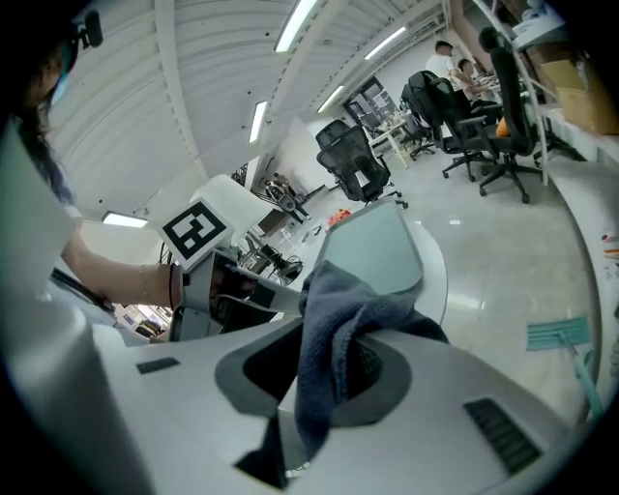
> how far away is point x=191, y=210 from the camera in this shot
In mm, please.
Approximately 127 mm.
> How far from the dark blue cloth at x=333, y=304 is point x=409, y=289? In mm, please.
Approximately 145 mm.
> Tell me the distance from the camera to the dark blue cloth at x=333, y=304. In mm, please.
Approximately 85 mm.
